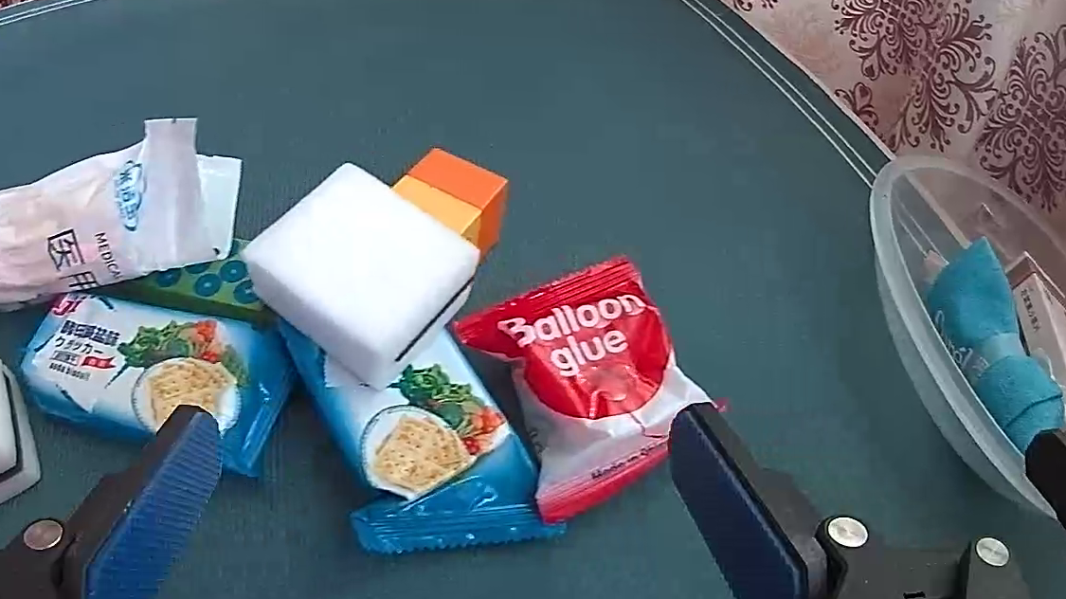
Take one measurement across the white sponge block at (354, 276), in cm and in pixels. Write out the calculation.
Actual size ≈ 4.7 cm
Edges: (305, 334), (415, 205)
Size in pixels = sqrt((415 - 305)^2 + (334 - 205)^2) = 170 px
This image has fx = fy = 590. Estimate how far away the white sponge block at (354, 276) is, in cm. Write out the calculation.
Depth = focal length * actual size / size in pixels = 590 * 4.7 / 170 = 16.3 cm
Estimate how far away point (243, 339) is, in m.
0.17
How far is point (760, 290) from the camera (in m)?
0.22
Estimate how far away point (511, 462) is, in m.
0.15
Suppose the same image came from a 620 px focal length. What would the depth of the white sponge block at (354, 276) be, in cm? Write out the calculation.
Depth = focal length * actual size / size in pixels = 620 * 4.7 / 170 = 17.1 cm
